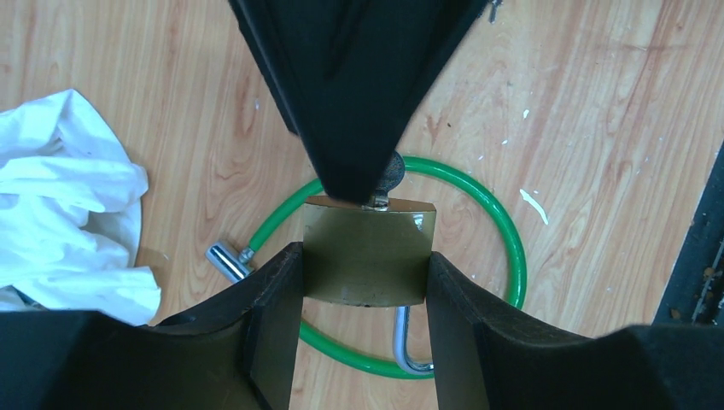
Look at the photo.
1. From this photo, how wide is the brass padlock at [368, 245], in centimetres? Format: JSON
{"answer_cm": 4.6}
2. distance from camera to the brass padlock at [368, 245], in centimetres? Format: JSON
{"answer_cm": 12.9}
